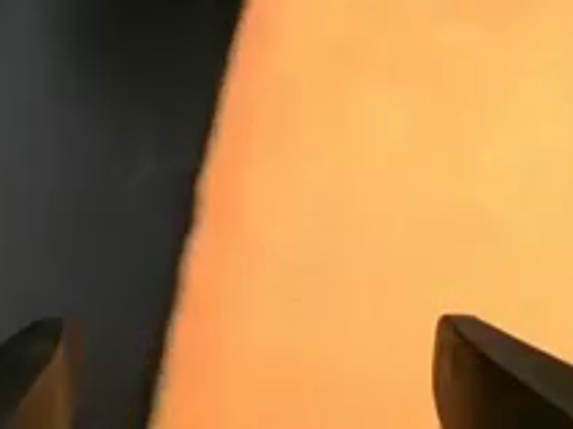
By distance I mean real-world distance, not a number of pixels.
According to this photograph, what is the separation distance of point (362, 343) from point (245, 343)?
0.079 ft

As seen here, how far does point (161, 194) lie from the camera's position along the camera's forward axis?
0.180 metres

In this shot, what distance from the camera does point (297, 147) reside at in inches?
7.44

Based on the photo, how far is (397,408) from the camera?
0.176m

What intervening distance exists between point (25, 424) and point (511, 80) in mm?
158

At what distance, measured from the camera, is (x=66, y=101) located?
18.0 cm

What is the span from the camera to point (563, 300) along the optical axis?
19.6 centimetres

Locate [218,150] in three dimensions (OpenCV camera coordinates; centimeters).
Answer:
(-1.5, -1.3, 18.5)

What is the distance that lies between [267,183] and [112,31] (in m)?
0.048

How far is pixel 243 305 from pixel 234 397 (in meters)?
0.018

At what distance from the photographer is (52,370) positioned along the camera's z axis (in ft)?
0.293

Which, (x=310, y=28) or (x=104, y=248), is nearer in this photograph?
(x=104, y=248)

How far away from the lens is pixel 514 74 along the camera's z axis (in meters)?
0.210

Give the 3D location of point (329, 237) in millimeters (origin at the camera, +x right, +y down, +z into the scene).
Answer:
(8, 5, 184)

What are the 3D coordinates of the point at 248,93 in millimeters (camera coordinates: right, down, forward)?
(-9, -26, 191)

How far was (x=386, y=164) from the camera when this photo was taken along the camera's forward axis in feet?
0.635

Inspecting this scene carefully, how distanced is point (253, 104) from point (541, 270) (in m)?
0.071

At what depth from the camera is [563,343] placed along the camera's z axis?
0.193 metres

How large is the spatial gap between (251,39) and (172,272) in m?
0.056

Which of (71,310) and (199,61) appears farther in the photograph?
(199,61)

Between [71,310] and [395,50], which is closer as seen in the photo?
[71,310]
